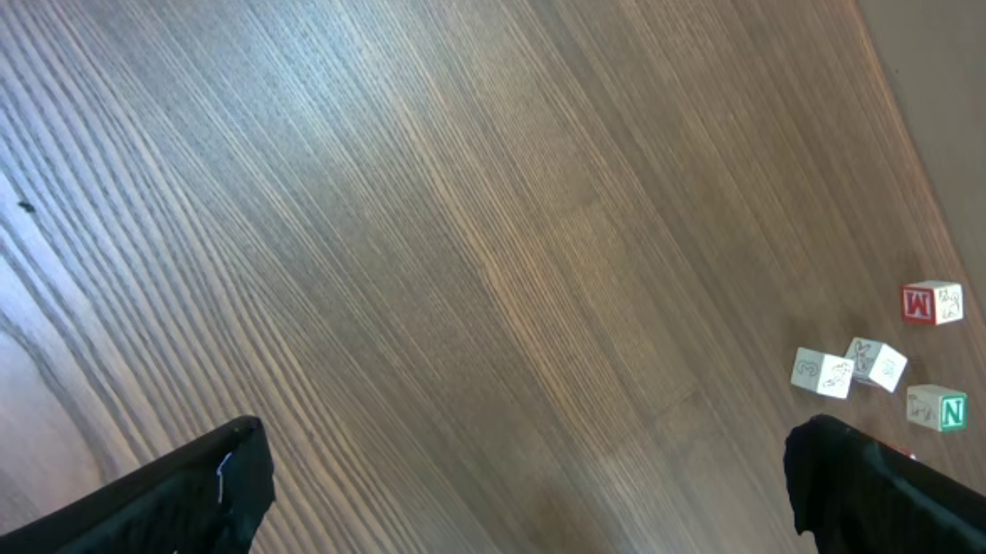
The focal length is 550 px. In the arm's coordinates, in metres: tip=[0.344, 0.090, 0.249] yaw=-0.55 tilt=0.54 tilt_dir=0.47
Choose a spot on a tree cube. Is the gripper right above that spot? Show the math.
Tree cube: at (879, 361)
Where the gripper would land: (414, 303)
Gap right in the picture ≈ 0.353 m
Gap up in the picture ≈ -0.050 m
Picture right, in the arm's axes = (cos(yaw), sin(yaw)) = (cos(-0.55), sin(-0.55)) = (0.853, -0.523)
Picture up, in the arm's axes = (-sin(yaw), cos(yaw)) = (0.523, 0.853)
Move = gap right × picture right + gap up × picture up = 0.353 × (0.853, -0.523) + (-0.050) × (0.523, 0.853) = (0.275, -0.227) m
Target = tip + move = (0.344, 0.090) + (0.275, -0.227) = (0.619, -0.137) m
Distance to move = √(0.275² + (-0.227)²) = 0.357 m
Lined up (within 0.02 m)? 0.357 ≥ 0.02, so no
